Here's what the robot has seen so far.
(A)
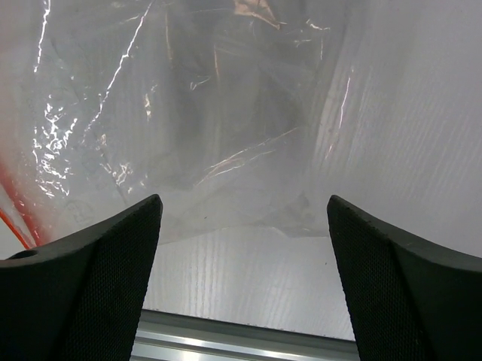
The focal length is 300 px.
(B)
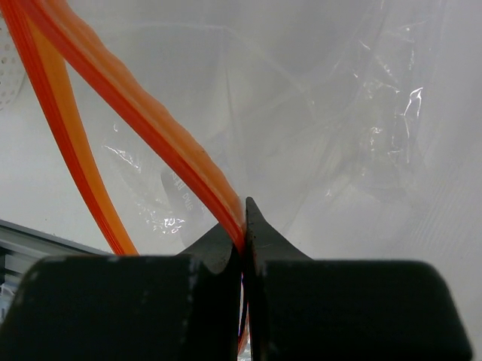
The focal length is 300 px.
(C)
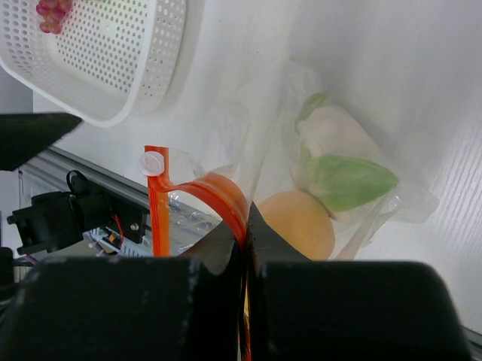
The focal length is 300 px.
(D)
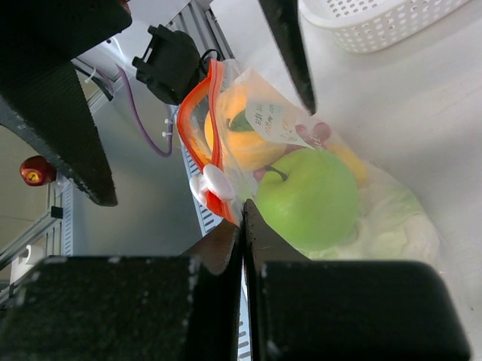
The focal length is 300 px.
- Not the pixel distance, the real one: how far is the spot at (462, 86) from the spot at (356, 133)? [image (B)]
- Roughly 100 millimeters
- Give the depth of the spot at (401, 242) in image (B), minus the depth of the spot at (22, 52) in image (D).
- 197 millimeters
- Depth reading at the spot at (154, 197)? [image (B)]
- Roughly 319 millimeters
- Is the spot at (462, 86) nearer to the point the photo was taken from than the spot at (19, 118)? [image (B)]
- Yep
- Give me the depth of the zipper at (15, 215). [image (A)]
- Roughly 234 millimeters
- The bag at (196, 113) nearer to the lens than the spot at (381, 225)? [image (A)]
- Nope
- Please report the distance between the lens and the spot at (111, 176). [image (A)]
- Roughly 216 millimeters
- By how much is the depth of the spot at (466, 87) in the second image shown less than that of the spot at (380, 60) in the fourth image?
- 97 millimeters
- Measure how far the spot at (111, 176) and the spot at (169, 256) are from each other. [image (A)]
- Roughly 79 millimeters
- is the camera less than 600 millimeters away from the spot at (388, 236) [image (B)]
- Yep
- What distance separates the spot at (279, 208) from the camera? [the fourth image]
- Roughly 218 millimeters
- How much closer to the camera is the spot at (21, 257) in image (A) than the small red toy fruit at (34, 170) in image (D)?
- 624 millimeters
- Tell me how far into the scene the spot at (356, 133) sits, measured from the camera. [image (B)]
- Roughly 284 millimeters
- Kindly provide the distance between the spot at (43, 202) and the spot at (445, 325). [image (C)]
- Roughly 546 millimeters
